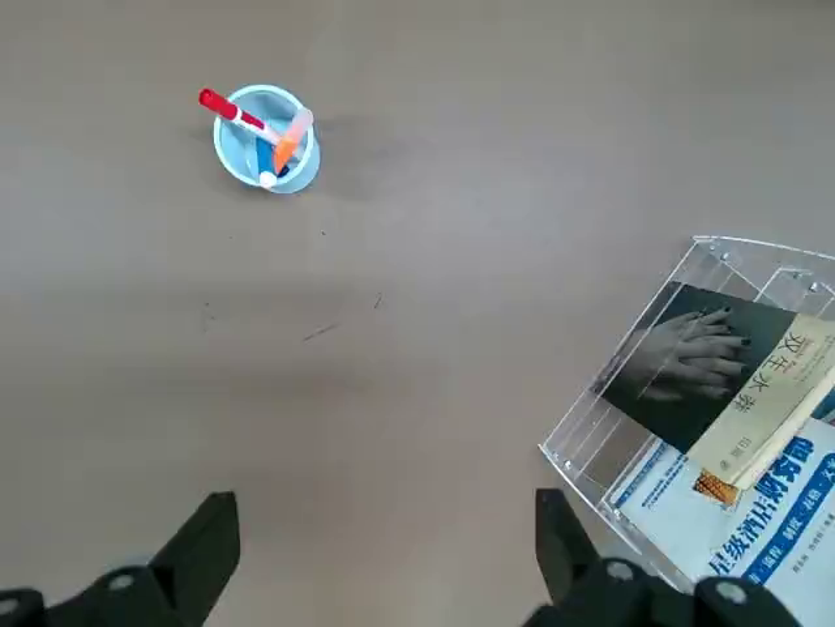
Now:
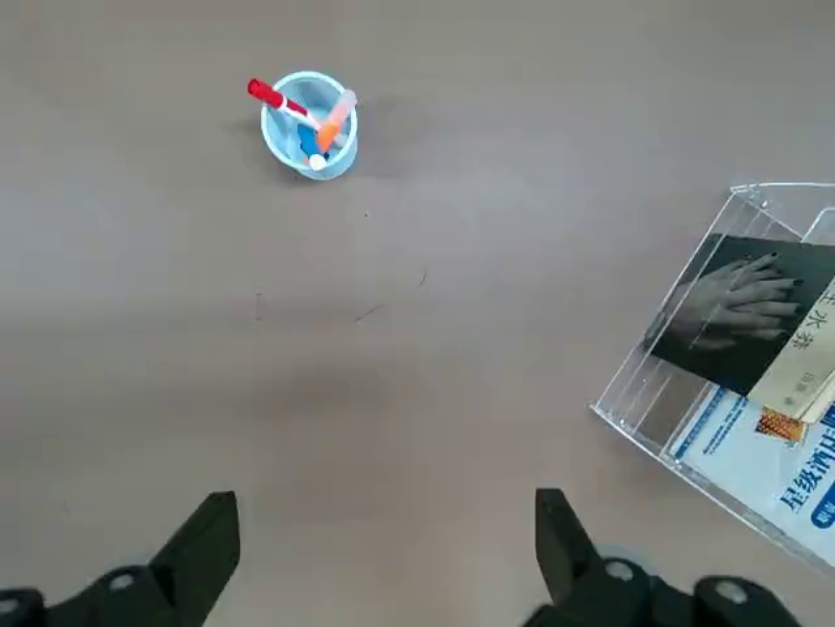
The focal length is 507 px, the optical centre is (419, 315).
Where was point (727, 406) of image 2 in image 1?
[669, 461]
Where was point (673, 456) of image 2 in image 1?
[613, 505]
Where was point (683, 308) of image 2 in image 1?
[636, 354]
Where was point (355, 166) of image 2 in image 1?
[315, 183]
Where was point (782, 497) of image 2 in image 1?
[710, 561]
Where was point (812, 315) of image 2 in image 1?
[755, 378]
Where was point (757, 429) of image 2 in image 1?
[695, 487]
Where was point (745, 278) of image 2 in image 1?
[698, 331]
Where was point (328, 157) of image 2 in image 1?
[284, 173]
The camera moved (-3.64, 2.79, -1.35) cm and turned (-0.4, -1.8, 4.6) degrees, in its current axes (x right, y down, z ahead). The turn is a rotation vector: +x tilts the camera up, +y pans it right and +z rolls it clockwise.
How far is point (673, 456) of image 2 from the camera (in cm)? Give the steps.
Match in image 1: (613, 505)
Lens distortion: small
With the camera's turn undone = (613, 505) rotated by (0.4, 1.8, -4.6) degrees = (646, 486)
Shift in y = 486 - 456 = 30 px
Pixels from centre = 486 - 315 = 171 px
Depth = (focal length * move down - pixels from centre * move ahead) / shift = (507 * 2.79 - 171 * (-1.35)) / 30 = (1414.53 - (-230.85)) / 30 = 1645.38 / 30 = 54.8 cm
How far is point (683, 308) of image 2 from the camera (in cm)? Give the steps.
Match in image 1: (636, 354)
Lens distortion: small
With the camera's turn undone = (636, 354) rotated by (0.4, 1.8, -4.6) degrees = (657, 333)
Shift in x = 657 - 683 = -26 px
Pixels from centre = 657 - 419 = 238 px
Depth = (focal length * move right - pixels from centre * move ahead) / shift = (507 * (-3.64) - 238 * (-1.35)) / (-26) = (-1845.48 - (-321.3)) / (-26) = -1524.18 / (-26) = 58.6 cm
